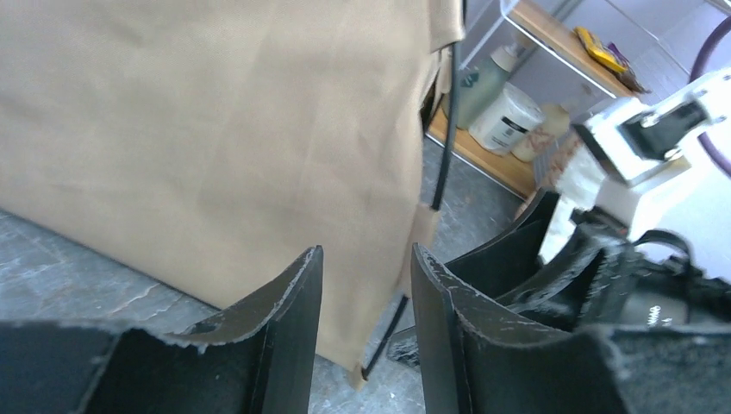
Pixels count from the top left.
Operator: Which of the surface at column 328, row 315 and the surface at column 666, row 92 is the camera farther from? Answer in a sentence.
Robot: The surface at column 666, row 92 lies farther out.
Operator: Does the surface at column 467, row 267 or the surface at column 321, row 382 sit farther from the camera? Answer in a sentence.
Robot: The surface at column 321, row 382 is further.
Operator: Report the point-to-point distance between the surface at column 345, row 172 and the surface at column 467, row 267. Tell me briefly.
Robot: Somewhere around 10.9 cm.
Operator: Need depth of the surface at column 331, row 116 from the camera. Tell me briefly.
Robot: Around 24.4 cm.
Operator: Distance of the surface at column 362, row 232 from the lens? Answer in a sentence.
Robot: It's about 27.1 cm away.
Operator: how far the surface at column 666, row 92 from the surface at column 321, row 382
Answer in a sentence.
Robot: The distance is about 68.2 cm.
